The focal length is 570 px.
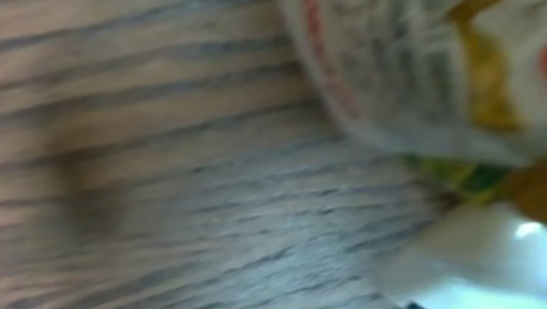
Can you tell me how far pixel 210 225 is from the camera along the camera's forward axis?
11.4 centimetres

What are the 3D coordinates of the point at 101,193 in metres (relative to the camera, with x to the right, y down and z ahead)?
(-0.033, 0.007, 0.112)

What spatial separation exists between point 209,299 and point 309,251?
0.024 metres

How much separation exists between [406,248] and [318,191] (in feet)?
0.070

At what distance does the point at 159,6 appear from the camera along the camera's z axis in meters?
0.097

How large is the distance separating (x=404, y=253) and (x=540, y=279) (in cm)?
2.5

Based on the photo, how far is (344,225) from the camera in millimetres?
112

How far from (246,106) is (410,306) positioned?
51mm

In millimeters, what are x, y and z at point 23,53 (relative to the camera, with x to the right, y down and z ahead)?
(-43, -18, 102)

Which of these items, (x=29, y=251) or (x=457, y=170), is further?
(x=29, y=251)

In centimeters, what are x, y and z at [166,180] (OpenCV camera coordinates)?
(-2.0, 0.5, 11.0)

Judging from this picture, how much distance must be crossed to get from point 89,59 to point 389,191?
6.0 centimetres

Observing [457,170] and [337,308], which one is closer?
[457,170]

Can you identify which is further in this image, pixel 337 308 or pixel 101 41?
pixel 337 308

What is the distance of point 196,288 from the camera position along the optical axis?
12.0 cm

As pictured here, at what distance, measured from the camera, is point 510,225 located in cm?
9.5

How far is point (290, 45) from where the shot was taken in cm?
9.9

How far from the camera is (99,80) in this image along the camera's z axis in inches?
4.05

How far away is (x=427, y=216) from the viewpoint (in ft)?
0.362

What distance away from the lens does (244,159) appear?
108mm

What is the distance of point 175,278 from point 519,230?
0.221ft
